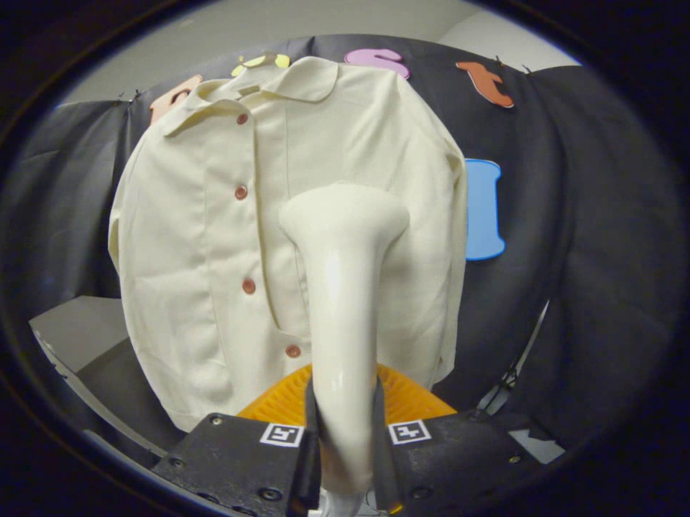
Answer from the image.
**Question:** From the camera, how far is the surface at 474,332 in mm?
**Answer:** 551

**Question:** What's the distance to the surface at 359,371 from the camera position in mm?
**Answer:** 101

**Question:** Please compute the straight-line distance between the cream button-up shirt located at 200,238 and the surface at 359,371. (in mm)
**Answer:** 195

